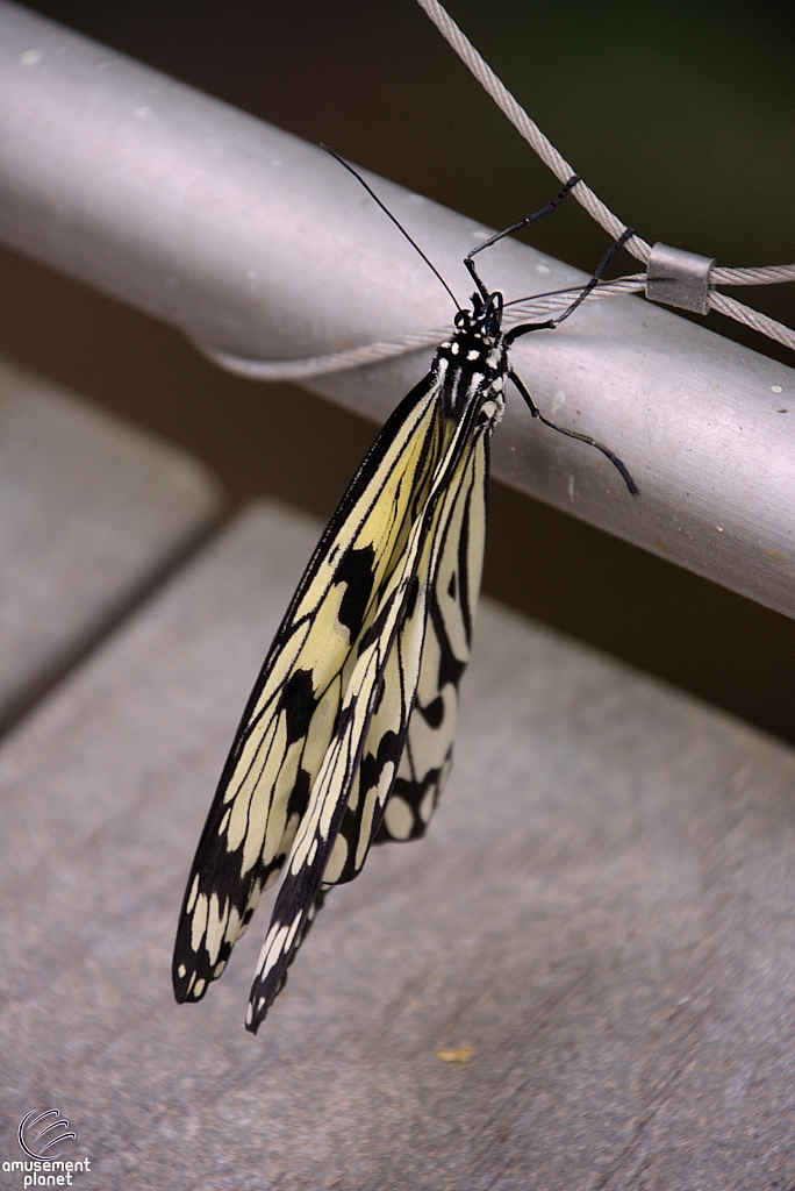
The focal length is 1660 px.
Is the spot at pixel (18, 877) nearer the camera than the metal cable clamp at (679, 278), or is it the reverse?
the metal cable clamp at (679, 278)
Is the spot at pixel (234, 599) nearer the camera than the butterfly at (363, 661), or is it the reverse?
the butterfly at (363, 661)
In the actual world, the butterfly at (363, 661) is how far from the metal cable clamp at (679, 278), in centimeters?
~5.5 cm
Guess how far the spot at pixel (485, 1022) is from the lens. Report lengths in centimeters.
~20.8 cm
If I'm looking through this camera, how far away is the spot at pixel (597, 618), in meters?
~0.279 m
